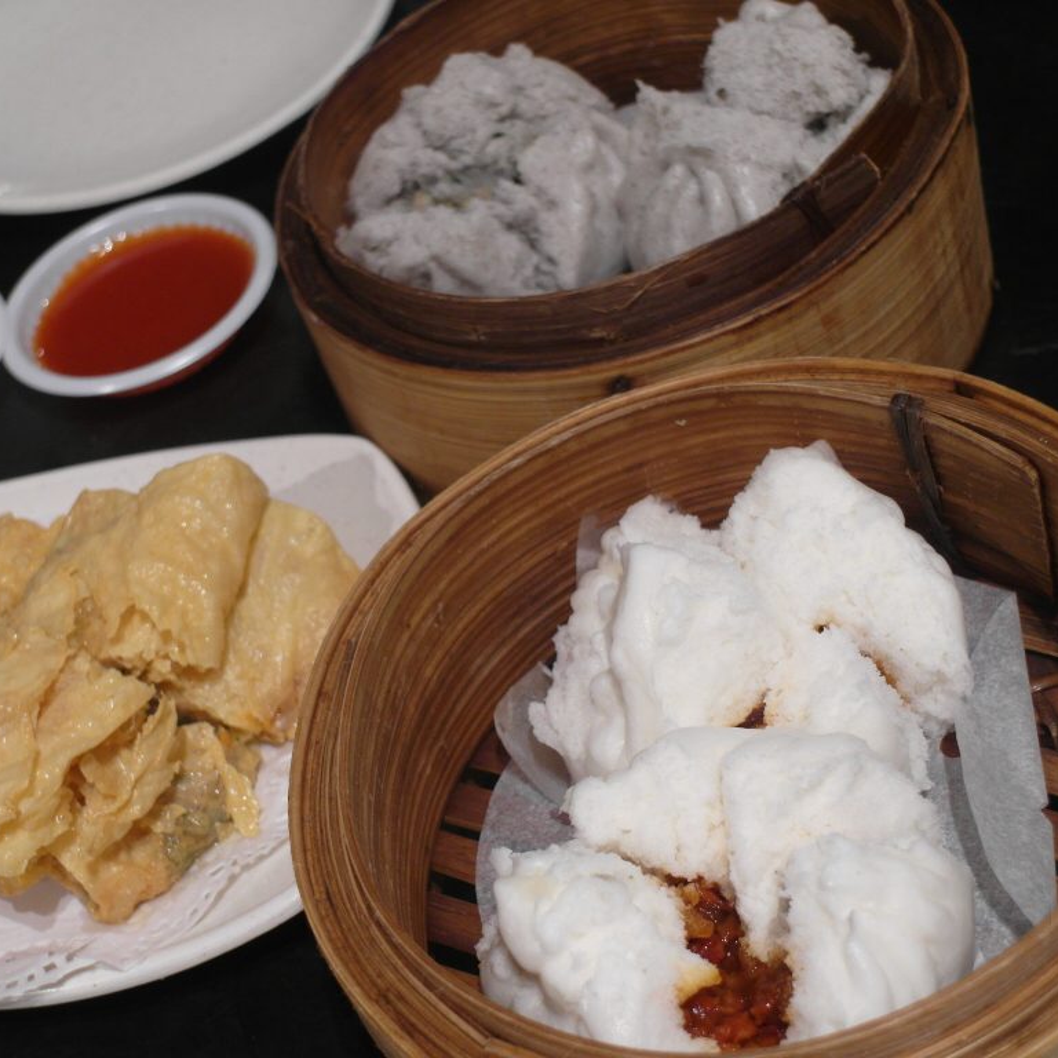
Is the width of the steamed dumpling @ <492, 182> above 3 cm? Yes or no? Yes.
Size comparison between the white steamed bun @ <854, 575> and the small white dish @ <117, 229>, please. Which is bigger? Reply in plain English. If the white steamed bun @ <854, 575> and the small white dish @ <117, 229> were placed side by side, the bigger would be the small white dish.
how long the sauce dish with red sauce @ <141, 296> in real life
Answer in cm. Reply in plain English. The actual length of the sauce dish with red sauce @ <141, 296> is close to 7.8 cm.
